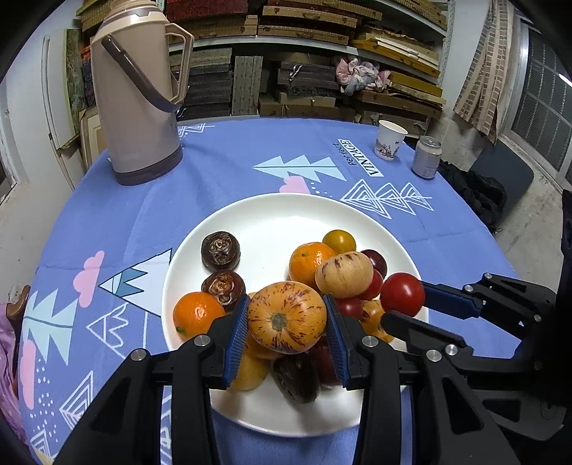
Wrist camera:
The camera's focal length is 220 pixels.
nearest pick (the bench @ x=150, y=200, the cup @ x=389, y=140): The bench.
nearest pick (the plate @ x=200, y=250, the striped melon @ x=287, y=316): The striped melon.
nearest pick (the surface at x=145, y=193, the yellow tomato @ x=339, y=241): The yellow tomato @ x=339, y=241.
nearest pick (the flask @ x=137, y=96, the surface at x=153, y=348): The surface at x=153, y=348.
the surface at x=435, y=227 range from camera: 31.9 centimetres.
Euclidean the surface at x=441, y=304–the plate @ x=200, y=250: 22.2 centimetres.
